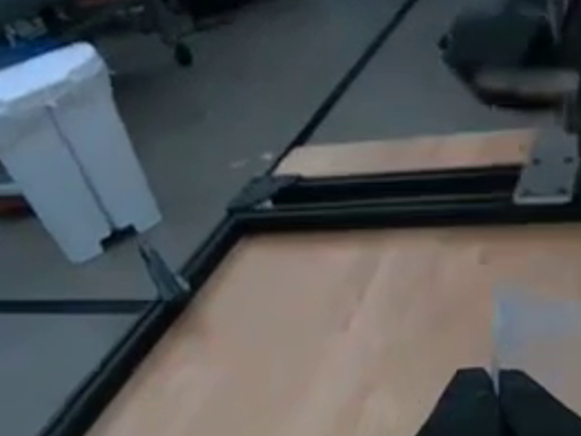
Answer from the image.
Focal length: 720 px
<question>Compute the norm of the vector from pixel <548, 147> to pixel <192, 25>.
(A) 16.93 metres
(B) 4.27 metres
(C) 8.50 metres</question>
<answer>B</answer>
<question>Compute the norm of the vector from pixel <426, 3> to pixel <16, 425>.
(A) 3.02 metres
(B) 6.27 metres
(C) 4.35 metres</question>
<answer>A</answer>
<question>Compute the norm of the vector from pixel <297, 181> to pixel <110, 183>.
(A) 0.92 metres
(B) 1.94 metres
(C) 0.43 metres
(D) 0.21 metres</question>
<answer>B</answer>
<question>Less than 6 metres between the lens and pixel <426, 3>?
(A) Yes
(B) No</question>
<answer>A</answer>
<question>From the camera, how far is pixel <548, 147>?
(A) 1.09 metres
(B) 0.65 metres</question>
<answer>B</answer>
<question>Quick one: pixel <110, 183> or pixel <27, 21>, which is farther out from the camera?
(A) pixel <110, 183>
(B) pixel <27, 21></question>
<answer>B</answer>
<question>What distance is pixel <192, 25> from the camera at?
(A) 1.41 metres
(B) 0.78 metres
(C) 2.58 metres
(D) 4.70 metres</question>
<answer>D</answer>
